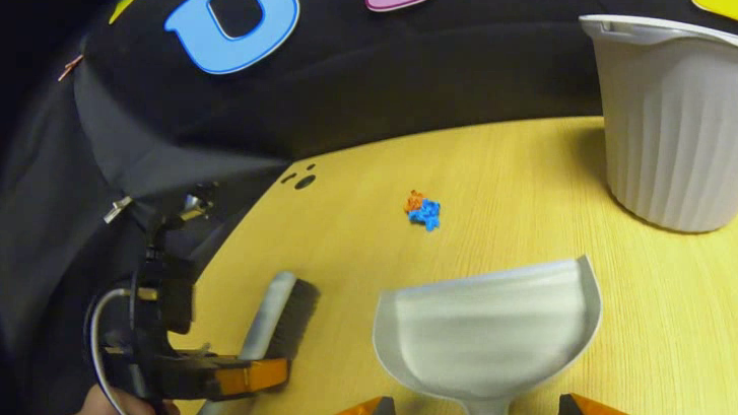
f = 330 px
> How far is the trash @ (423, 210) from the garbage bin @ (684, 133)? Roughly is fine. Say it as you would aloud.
Thirteen inches.
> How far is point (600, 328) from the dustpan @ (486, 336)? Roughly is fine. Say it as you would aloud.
Four inches.
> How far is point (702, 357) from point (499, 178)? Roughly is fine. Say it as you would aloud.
Fifteen inches.
